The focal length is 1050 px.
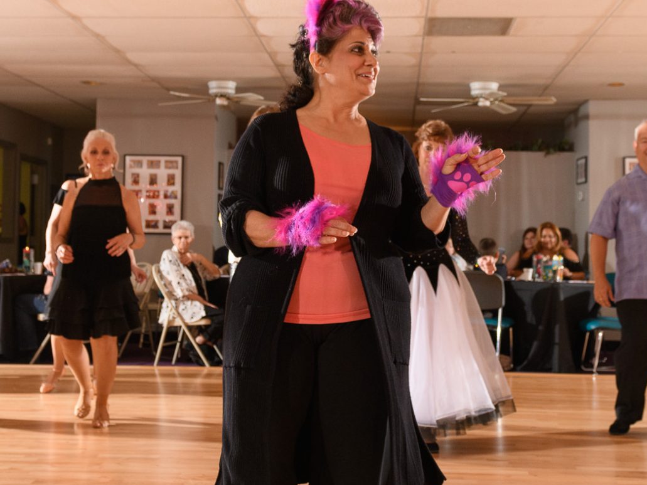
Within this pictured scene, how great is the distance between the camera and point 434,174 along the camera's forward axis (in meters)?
2.34

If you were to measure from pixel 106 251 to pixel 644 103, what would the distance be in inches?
351

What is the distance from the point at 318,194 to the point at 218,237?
12.1 metres

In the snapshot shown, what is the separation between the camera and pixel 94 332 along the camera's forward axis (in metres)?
5.50

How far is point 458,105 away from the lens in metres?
11.8

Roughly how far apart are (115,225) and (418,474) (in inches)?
139

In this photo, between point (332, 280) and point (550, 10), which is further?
point (550, 10)

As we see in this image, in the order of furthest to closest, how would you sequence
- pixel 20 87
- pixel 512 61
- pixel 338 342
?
pixel 20 87, pixel 512 61, pixel 338 342

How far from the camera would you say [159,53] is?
9788mm

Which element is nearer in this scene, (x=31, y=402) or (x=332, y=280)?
(x=332, y=280)

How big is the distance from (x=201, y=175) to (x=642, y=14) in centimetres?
699

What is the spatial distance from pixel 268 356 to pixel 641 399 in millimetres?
3796

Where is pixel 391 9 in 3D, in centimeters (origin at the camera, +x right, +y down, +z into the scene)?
(50, -174, 779)

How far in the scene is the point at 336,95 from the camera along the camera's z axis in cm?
236

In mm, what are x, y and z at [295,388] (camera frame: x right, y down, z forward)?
(-62, 321, 2327)

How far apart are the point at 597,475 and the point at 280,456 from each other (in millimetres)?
2417

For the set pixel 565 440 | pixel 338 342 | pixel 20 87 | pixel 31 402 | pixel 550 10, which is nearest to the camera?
pixel 338 342

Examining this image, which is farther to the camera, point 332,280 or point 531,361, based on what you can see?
point 531,361

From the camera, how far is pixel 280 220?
2.27 metres

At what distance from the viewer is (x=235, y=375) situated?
7.52ft

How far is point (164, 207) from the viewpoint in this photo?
13.5m

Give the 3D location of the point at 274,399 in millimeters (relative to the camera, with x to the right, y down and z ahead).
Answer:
(-106, 341, 2309)

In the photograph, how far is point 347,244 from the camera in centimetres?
232
